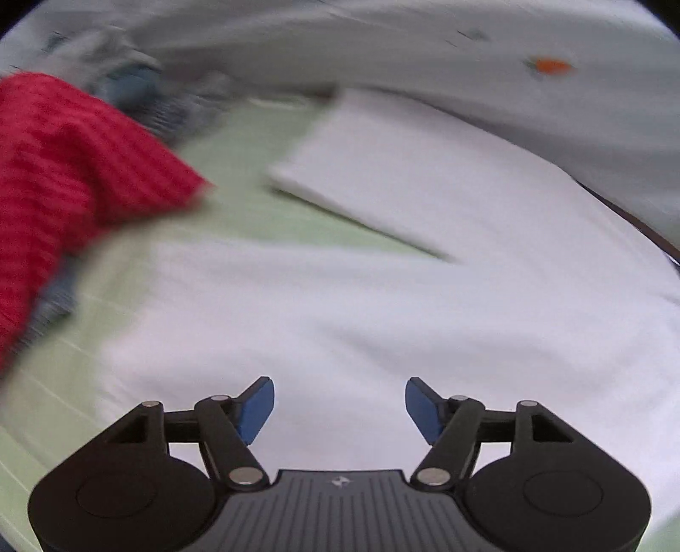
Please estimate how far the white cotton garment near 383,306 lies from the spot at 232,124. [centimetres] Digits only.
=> 32.6
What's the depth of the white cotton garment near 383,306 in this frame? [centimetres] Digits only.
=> 24.9
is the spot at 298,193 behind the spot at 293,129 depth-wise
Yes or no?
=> No.
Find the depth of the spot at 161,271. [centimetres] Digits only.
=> 24.0
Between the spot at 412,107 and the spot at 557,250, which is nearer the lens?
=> spot at 557,250
